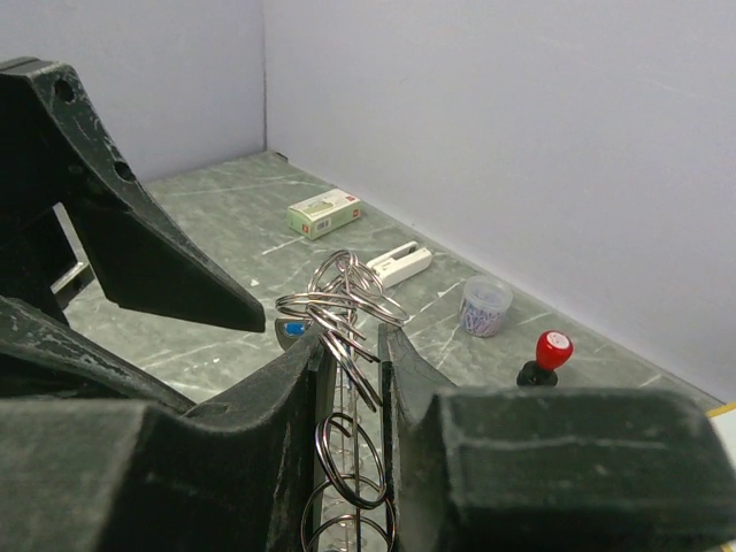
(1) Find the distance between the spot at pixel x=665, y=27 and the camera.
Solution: The spot at pixel x=665, y=27 sits about 0.449 m away.
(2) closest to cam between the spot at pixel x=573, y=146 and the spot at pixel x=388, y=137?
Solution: Should be the spot at pixel x=573, y=146.
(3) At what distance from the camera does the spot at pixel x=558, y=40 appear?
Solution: I'd say 0.517 m.
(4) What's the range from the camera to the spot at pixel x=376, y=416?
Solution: That's 0.454 m.
